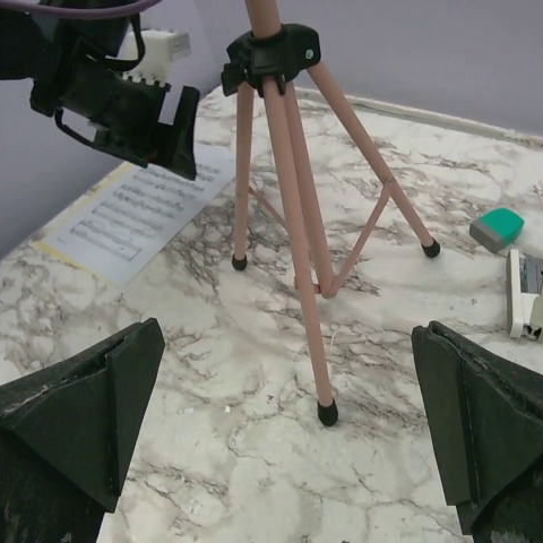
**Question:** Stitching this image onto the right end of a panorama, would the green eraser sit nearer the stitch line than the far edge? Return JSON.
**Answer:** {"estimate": "no"}

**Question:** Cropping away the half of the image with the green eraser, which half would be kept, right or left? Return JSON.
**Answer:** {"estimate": "left"}

